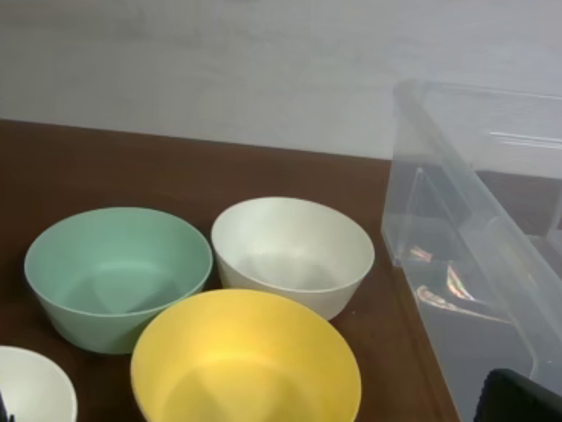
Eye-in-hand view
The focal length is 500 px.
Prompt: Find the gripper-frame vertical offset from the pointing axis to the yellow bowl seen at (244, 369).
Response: down by 14.3 cm

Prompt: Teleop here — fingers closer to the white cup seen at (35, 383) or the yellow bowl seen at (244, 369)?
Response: the white cup

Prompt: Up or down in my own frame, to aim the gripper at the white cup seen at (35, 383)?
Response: down

